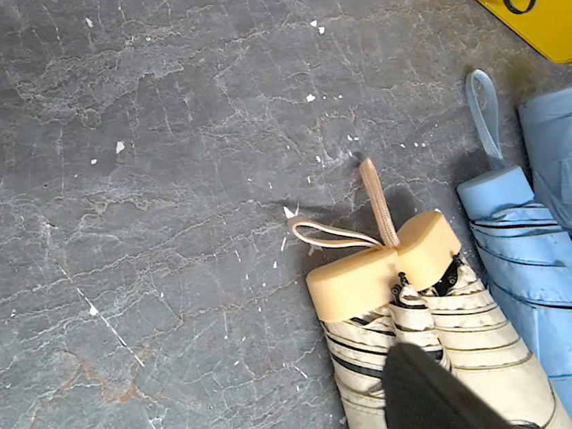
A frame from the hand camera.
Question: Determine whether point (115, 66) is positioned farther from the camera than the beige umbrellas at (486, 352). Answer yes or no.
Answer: No

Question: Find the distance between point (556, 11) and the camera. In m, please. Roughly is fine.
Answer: 0.45

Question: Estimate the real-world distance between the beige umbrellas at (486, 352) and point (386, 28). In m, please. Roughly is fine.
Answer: 0.21

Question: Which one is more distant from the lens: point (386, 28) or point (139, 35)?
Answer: point (386, 28)

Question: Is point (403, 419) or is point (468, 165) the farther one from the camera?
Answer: point (468, 165)

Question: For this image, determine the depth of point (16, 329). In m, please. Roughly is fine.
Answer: 0.20

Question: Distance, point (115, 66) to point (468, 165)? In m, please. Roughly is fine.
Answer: 0.28

